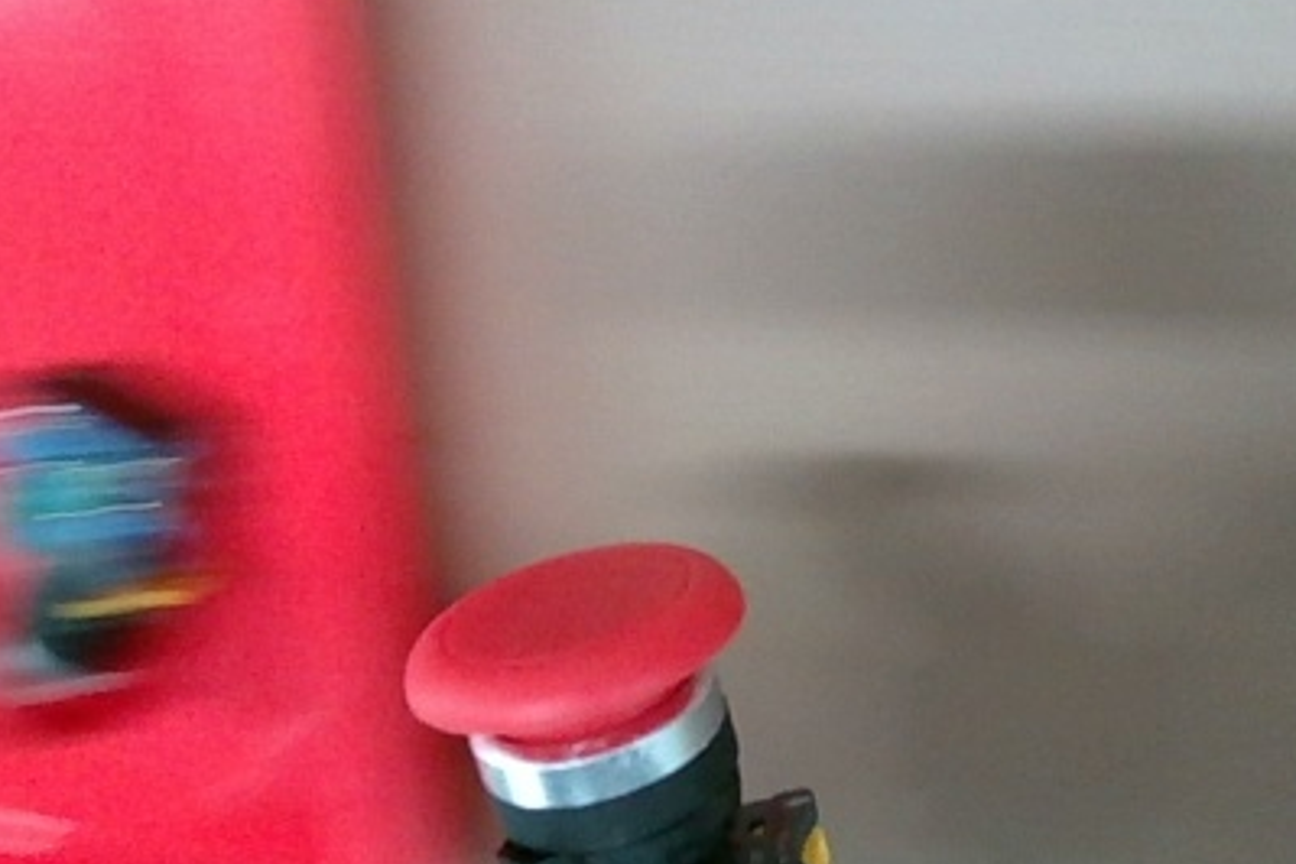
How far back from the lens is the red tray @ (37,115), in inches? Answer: 9.7
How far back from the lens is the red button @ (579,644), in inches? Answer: 5.7
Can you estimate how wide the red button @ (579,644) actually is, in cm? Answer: 3.9
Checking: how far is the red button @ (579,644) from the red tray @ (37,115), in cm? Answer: 18.3
